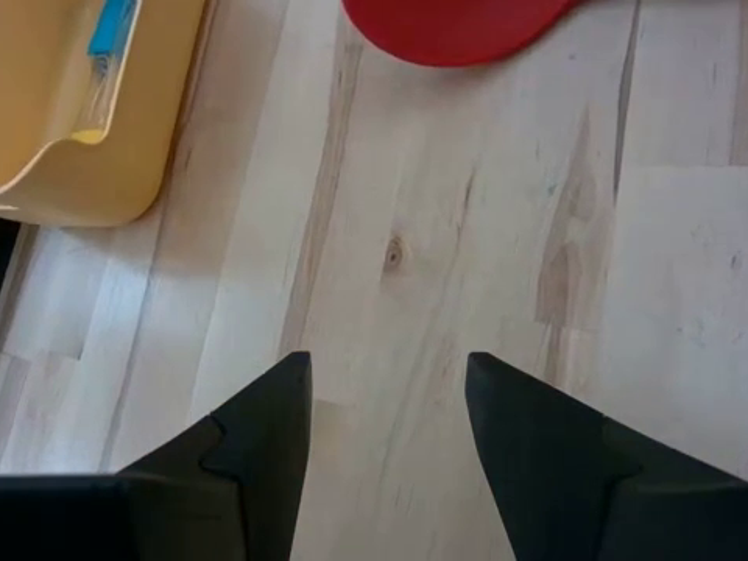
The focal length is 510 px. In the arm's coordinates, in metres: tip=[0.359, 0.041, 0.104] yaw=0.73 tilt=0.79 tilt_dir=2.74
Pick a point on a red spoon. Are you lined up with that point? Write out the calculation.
Red spoon: pixel (435, 31)
Where the gripper would land, going straight down: (471, 415)
Error right in the picture ~ 0.005 m (measured parallel to the ground, though from here the point appears left of the landing spot)
Error up in the picture ~ 0.155 m
Picture right, in the arm's axes = (cos(yaw), sin(yaw)) = (cos(0.73), sin(0.73)) = (0.745, 0.667)
Picture up, in the arm's axes = (-sin(yaw), cos(yaw)) = (-0.667, 0.745)
Move = error right * picture right + error up * picture up = 0.005 * (0.745, 0.667) + 0.155 * (-0.667, 0.745) = (-0.100, 0.119) m
Target = tip + move = (0.359, 0.041) + (-0.100, 0.119) = (0.259, 0.160) m
Distance to move = sqrt((-0.100)**2 + 0.119**2) = 0.155 m
Lined up (within 0.02 m)? 0.155 >= 0.02, so no
